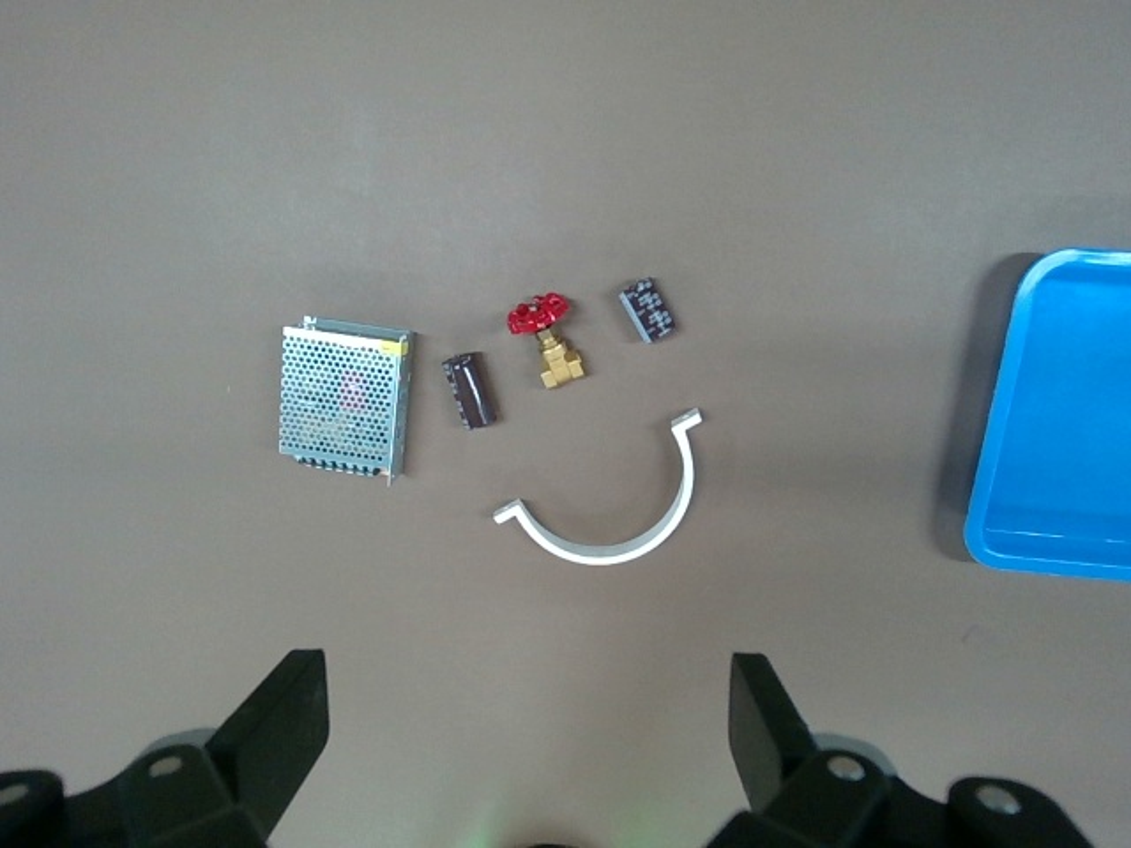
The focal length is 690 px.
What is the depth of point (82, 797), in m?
0.105
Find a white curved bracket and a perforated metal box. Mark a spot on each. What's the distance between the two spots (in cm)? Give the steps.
White curved bracket: at (591, 555), depth: about 60.7 cm
Perforated metal box: at (343, 407), depth: about 57.0 cm
Gap across the image: about 24.5 cm
Depth gap = 60.7 - 57.0 = 3.7 cm
Straight-line distance = sqrt(gap across the image^2 + depth gap^2) = sqrt(24.5^2 + 3.7^2) = 24.8 cm
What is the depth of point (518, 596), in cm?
64.1
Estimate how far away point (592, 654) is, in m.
0.649
